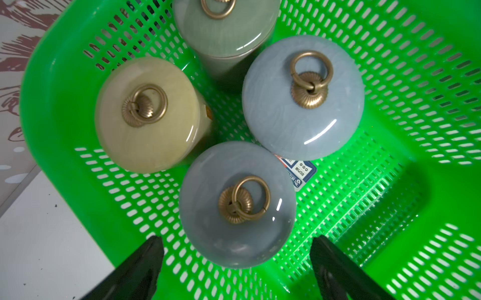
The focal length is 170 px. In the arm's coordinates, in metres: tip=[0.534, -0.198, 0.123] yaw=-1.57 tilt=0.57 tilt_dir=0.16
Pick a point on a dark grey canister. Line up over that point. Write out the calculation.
Dark grey canister: pixel (236, 204)
Where the gripper would land: (239, 235)
Gap right in the picture: about -0.001 m
Gap up in the picture: about 0.018 m
Picture right, in the arm's axes = (cos(yaw), sin(yaw)) = (cos(-1.57), sin(-1.57)) = (0.001, -1.000)
Picture up, in the arm's axes = (-sin(yaw), cos(yaw)) = (1.000, 0.001)
Move = gap right * picture right + gap up * picture up = -0.001 * (0.001, -1.000) + 0.018 * (1.000, 0.001) = (0.018, 0.001) m
Goal = tip + move = (0.534, -0.198) + (0.018, 0.001) = (0.552, -0.197) m
Length of the move = sqrt(0.018^2 + 0.001^2) = 0.018 m
Lined up before moving (within 0.02 m)? 0.018 < 0.02, so yes
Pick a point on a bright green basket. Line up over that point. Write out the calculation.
Bright green basket: pixel (65, 103)
Where the gripper would land: (239, 235)
Gap right in the picture: about -0.142 m
Gap up in the picture: about 0.087 m
Picture right, in the arm's axes = (cos(yaw), sin(yaw)) = (cos(-1.57), sin(-1.57)) = (0.001, -1.000)
Picture up, in the arm's axes = (-sin(yaw), cos(yaw)) = (1.000, 0.001)
Move = gap right * picture right + gap up * picture up = -0.142 * (0.001, -1.000) + 0.087 * (1.000, 0.001) = (0.087, 0.142) m
Goal = tip + move = (0.534, -0.198) + (0.087, 0.142) = (0.621, -0.056) m
Length of the move = sqrt(0.087^2 + 0.142^2) = 0.167 m
Lined up before moving (within 0.02 m)? 0.167 >= 0.02, so no
